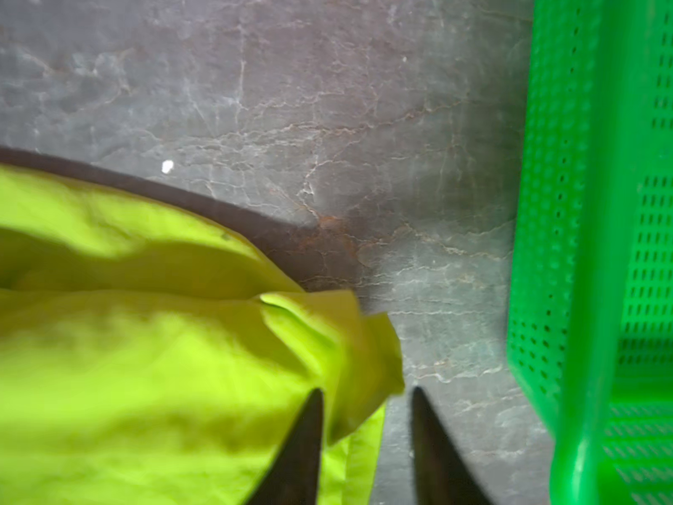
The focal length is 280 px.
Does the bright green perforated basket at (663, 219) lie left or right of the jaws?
right
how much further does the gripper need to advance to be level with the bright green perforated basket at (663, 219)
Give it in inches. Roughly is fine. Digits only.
4
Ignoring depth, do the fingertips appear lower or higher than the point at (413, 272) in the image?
lower
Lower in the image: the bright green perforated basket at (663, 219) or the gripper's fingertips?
the gripper's fingertips
